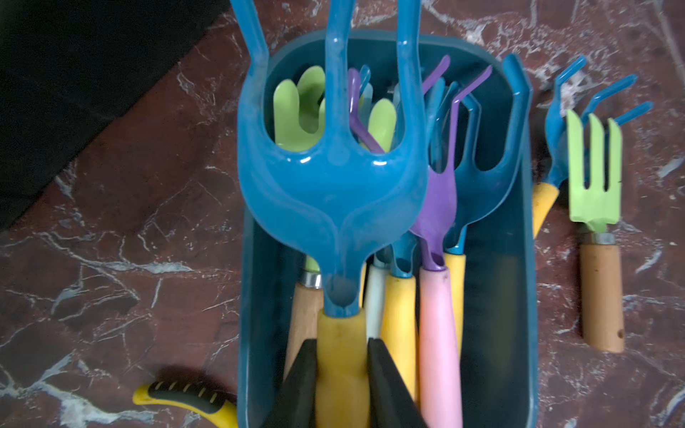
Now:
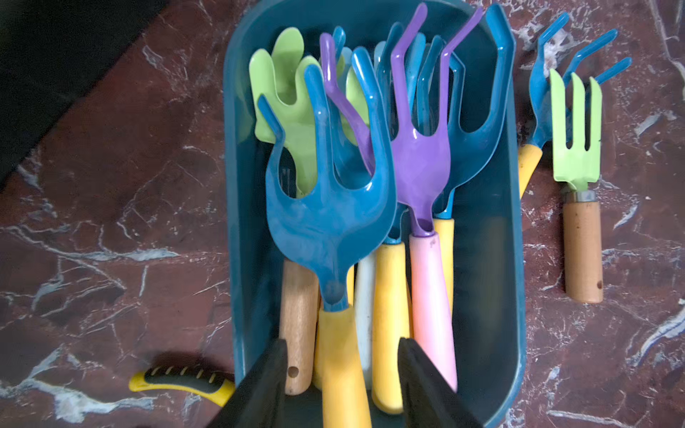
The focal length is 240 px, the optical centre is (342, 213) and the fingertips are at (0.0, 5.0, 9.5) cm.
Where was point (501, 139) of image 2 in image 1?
[516, 180]
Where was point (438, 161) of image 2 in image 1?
[448, 198]
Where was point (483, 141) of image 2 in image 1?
[497, 180]
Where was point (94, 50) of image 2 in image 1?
[134, 76]
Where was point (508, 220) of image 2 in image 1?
[521, 260]
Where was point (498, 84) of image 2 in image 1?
[514, 126]
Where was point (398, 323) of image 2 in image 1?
[404, 358]
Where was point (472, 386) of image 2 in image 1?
out of view
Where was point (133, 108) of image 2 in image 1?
[163, 129]
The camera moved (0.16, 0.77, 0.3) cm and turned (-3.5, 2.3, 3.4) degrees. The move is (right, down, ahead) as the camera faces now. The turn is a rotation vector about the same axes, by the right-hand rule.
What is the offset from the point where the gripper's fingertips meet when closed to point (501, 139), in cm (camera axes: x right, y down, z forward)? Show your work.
Same point in image 1: (516, 180)
Lens distortion: small, but non-square pixels can throw off triangulation
Depth by eye ≈ 14.5 cm
Right of the camera ≈ 9.7 cm
Down from the camera ≈ -4.2 cm
Offset = (right, down, depth) − fingertips = (9.7, -4.2, 14.5) − (0.0, 5.0, 9.5) = (9.7, -9.2, 5.0) cm
Would closing now pinch that exact spot? no
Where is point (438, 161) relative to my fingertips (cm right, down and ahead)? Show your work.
Same point in image 1: (448, 198)
Lens distortion: small, but non-square pixels can throw off triangulation
Depth by eye ≈ 14.7 cm
Right of the camera ≈ 5.9 cm
Down from the camera ≈ -3.0 cm
Offset = (right, down, depth) − fingertips = (5.9, -3.0, 14.7) − (0.0, 5.0, 9.5) = (5.9, -8.0, 5.2) cm
Would closing now pinch that exact spot? no
